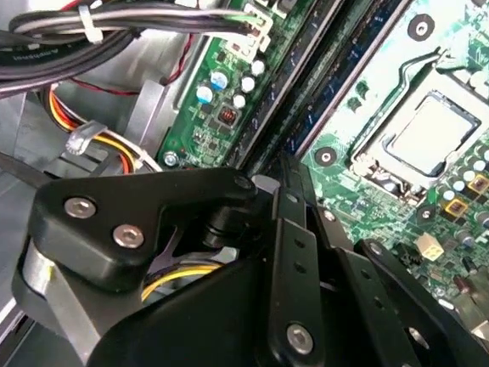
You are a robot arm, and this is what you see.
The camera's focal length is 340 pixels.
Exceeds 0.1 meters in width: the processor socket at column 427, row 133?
No
